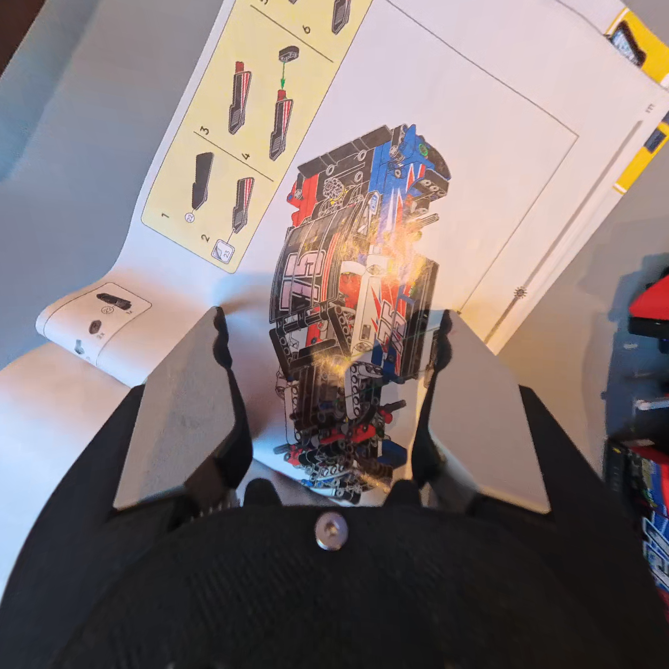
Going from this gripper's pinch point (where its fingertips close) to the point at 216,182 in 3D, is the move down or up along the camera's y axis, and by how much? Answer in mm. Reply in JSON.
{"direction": "up", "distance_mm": 58}

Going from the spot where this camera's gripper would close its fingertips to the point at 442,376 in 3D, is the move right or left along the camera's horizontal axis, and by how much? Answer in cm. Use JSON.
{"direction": "right", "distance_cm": 3.5}

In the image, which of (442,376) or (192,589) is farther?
(442,376)

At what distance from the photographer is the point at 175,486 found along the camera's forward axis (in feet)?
0.197

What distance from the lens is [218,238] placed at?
139 millimetres

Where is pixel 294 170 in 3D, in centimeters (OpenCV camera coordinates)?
(-1.9, -7.7, 13.2)

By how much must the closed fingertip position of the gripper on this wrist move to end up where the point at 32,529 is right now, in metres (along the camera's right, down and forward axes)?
(-0.057, 0.052, -0.099)

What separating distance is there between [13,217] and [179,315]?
96 mm

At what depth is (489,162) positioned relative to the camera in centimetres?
13.4

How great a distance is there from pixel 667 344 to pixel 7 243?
34.3 cm

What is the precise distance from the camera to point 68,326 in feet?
0.407

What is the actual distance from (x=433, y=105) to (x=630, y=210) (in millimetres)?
110

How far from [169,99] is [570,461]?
0.662 feet

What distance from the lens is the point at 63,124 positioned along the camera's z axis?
133 millimetres

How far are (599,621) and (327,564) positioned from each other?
42mm

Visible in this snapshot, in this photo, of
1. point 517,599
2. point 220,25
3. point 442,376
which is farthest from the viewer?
point 220,25

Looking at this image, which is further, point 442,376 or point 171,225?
point 171,225

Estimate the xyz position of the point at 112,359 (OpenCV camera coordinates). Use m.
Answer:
(-0.099, 0.011, 0.125)

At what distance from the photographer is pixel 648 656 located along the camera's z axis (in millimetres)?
40

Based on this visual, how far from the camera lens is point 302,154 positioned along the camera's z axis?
0.429 ft

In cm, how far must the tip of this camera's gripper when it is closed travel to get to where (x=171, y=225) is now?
9.0

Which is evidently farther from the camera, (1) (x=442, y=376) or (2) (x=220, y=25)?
(2) (x=220, y=25)

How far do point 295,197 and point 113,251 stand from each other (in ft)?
0.319

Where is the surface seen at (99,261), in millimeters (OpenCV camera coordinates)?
(-121, -38, 144)

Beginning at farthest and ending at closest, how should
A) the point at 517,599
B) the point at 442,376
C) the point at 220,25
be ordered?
1. the point at 220,25
2. the point at 442,376
3. the point at 517,599

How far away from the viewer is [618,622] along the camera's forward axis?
0.141ft

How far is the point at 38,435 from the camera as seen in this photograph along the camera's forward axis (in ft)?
0.398
